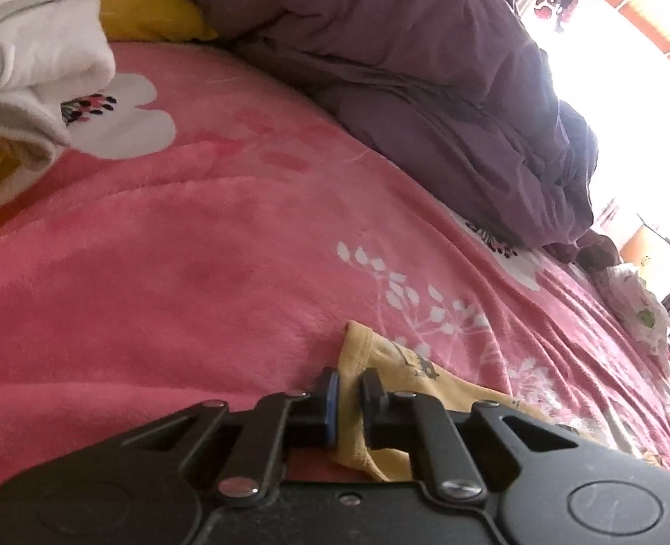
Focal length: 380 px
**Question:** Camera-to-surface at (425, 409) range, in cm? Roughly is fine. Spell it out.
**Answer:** Nine centimetres

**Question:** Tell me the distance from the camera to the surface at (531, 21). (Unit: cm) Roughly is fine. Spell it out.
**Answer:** Two hundred twenty-two centimetres

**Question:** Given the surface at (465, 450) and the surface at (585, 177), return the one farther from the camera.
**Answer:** The surface at (585, 177)

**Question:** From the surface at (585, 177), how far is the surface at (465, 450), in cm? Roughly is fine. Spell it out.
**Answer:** Sixty-seven centimetres

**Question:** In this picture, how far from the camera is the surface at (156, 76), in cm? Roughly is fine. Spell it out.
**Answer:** Thirty-one centimetres

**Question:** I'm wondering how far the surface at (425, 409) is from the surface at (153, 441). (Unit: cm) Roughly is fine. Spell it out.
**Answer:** Seven centimetres

